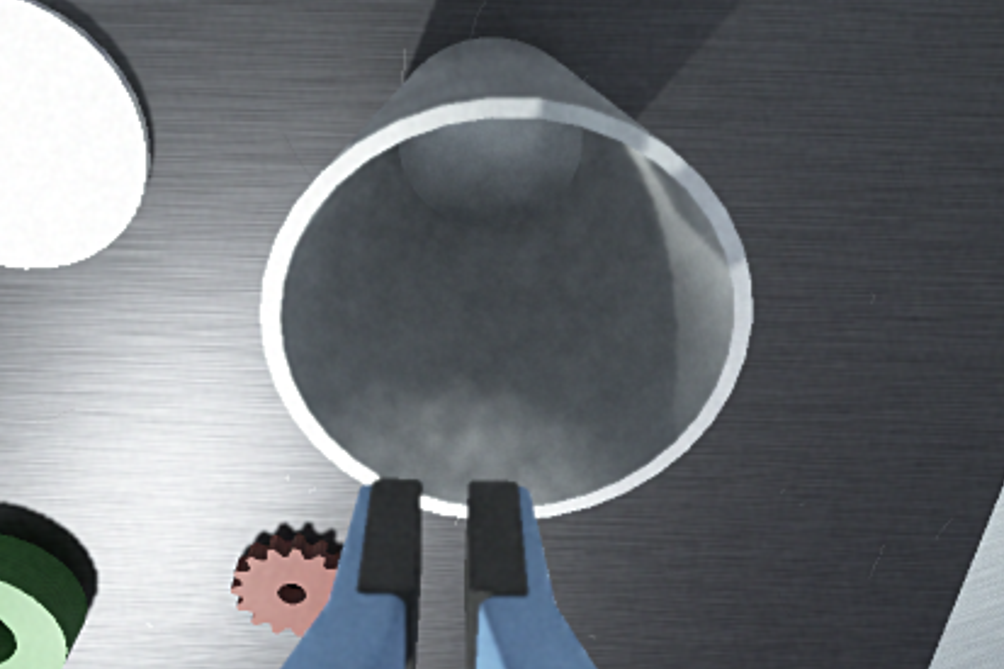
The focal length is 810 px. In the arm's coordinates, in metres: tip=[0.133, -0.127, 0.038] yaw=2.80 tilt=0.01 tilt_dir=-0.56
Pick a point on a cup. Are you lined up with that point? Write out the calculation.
Cup: at (506, 290)
Going straight down, the gripper lands at: (452, 276)
Gap right in the picture ≈ 0.016 m
Gap up in the picture ≈ -0.002 m
Picture right, in the arm's axes = (cos(yaw), sin(yaw)) = (cos(2.80), sin(2.80)) = (-0.942, 0.335)
Picture up, in the arm's axes = (-sin(yaw), cos(yaw)) = (-0.335, -0.942)
Move = gap right × picture right + gap up × picture up = 0.016 × (-0.942, 0.335) + (-0.002) × (-0.335, -0.942) = (-0.014, 0.007) m
Goal = tip + move = (0.133, -0.127) + (-0.014, 0.007) = (0.119, -0.120) m
Length of the move = √((-0.014)² + 0.007²) = 0.016 m
Lined up (within 0.02 m)? 0.016 < 0.02, so yes
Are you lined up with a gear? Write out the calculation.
Gear: at (273, 577)
Going straight down, the gripper lands at: (452, 276)
Gap right in the picture ≈ -0.065 m
Gap up in the picture ≈ -0.145 m
Picture right, in the arm's axes = (cos(yaw), sin(yaw)) = (cos(2.80), sin(2.80)) = (-0.942, 0.335)
Picture up, in the arm's axes = (-sin(yaw), cos(yaw)) = (-0.335, -0.942)
Move = gap right × picture right + gap up × picture up = -0.065 × (-0.942, 0.335) + (-0.145) × (-0.335, -0.942) = (0.110, 0.115) m
Goal = tip + move = (0.133, -0.127) + (0.110, 0.115) = (0.243, -0.012) m
Length of the move = √(0.110² + 0.115²) = 0.159 m
Lined up (within 0.02 m)? 0.159 ≥ 0.02, so no
